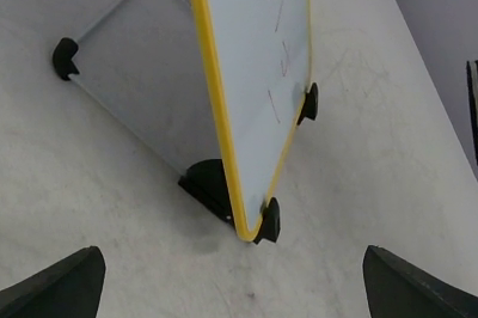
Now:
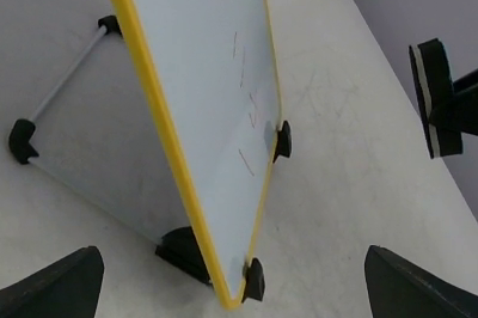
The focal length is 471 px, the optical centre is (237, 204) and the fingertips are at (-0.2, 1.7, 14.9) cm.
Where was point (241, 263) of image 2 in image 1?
[260, 202]
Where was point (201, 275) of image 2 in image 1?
[220, 211]
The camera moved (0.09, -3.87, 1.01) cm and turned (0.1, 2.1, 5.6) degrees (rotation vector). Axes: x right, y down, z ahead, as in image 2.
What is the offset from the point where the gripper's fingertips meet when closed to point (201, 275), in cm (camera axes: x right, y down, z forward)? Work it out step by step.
In image 1: (220, 211)
Lens distortion: small
Corrected for the turn = (220, 211) rotated by (-0.1, -2.1, -5.6) degrees = (204, 214)
Shift in y = 214 - 275 = -61 px
Pixels from centre = 214 - 204 = 10 px
Depth = (focal length * move down - pixels from centre * move ahead) / shift = (471 * (-3.87) - 10 * 1.01) / (-61) = (-1822.77 - 10.1) / (-61) = -1832.87 / (-61) = 30.0 cm
Right of the camera = (x - centre x) * depth / focal length = (201 - 237) * 30.0 / 471 = -2.3 cm
Down from the camera = (y - centre y) * depth / focal length = (275 - 204) * 30.0 / 471 = 4.5 cm
From the fingertips = (right, down, depth) - fingertips = (-2.3, 4.5, 30.0) - (-0.2, 1.7, 14.9) = (-2.1, 2.8, 15.1) cm
Is that point where the fingertips would close? no
